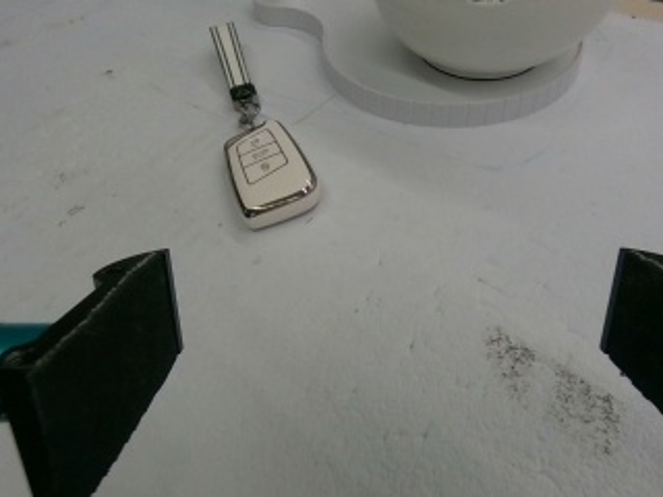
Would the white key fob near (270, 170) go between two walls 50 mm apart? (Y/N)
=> Y.
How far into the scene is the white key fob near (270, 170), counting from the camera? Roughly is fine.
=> 9 in.
